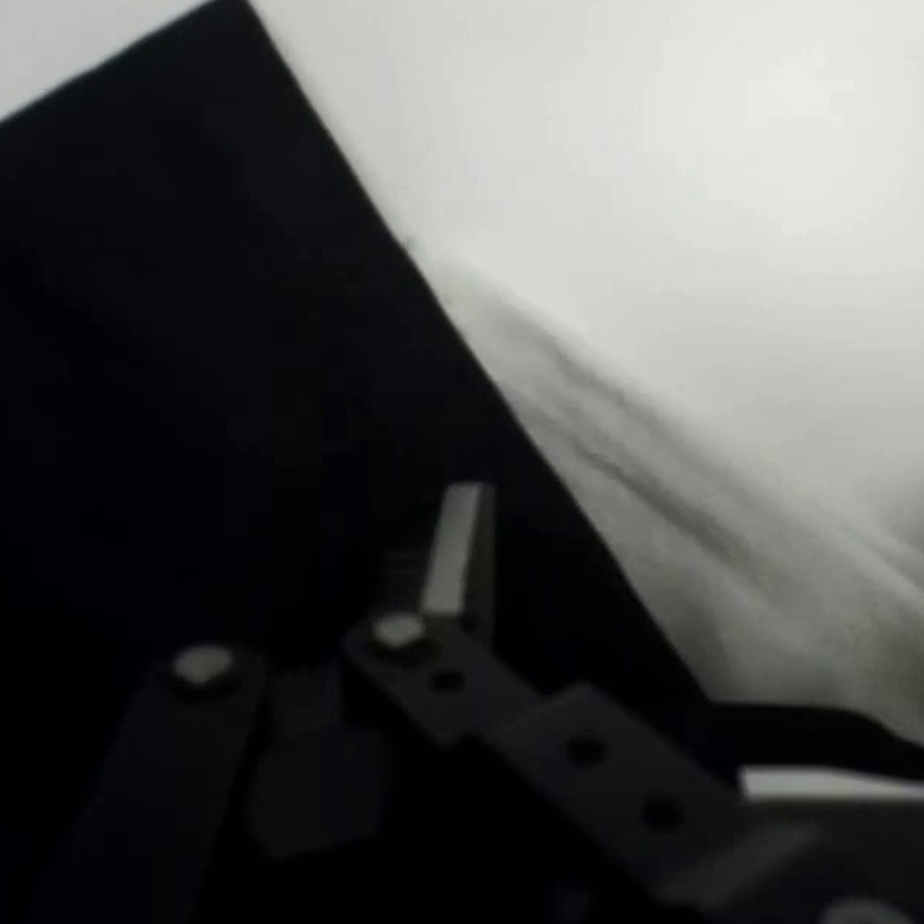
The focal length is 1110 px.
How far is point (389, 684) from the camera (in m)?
0.11
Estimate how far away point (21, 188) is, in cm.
20.0
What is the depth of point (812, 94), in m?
0.18
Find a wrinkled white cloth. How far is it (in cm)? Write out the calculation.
Position in the image: (809, 614)
Endpoints: (683, 657), (782, 487)
Apparent size = sqrt((782 - 683)^2 + (657 - 487)^2) = 197 px
Real size ≈ 3.3 cm
Depth = focal length * real size / apparent size = 1110 * 3.3 / 197 = 18.6 cm
